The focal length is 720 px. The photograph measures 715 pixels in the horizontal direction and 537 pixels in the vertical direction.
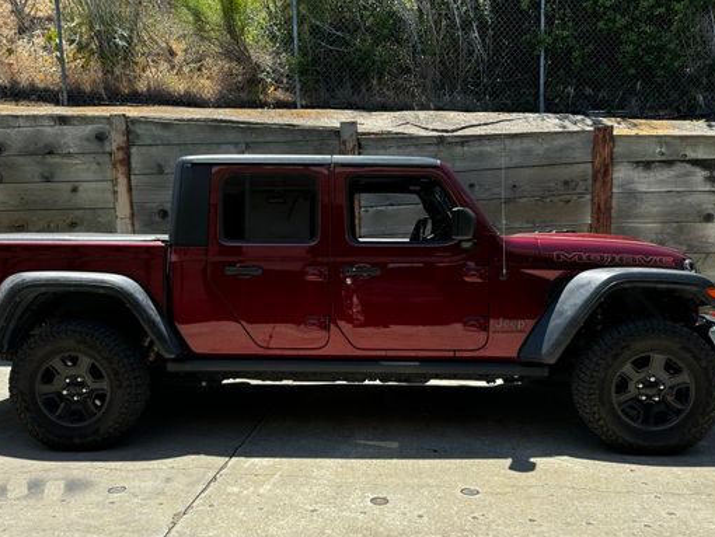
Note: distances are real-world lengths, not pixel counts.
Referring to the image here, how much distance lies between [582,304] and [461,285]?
2.40 feet

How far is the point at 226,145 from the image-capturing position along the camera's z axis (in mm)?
6974

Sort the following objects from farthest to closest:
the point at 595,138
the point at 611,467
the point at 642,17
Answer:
1. the point at 642,17
2. the point at 595,138
3. the point at 611,467

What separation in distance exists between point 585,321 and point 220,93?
679 cm

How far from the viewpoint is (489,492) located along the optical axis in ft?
13.0

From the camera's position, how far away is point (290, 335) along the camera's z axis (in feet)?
15.1

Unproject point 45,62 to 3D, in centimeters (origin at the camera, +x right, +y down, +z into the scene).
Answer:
(-449, -297, 1020)

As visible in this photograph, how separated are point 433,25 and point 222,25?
294 centimetres

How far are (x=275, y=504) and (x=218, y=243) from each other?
1.68 m

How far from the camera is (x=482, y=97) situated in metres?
9.81

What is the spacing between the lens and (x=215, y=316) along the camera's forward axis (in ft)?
15.0

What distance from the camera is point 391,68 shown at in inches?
388

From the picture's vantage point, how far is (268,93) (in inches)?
388

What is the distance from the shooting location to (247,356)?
467 centimetres

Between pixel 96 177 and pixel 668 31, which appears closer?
pixel 96 177

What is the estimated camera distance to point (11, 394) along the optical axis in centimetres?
449

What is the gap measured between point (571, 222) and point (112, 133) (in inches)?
177

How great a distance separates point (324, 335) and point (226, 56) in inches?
263

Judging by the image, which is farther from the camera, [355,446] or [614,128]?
[614,128]

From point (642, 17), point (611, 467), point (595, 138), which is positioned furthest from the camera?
point (642, 17)

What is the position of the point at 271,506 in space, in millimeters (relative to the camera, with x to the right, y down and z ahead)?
(-455, 1257, 3744)

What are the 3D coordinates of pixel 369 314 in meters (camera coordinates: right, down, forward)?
(0.08, 0.30, 4.58)

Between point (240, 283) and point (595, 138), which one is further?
point (595, 138)
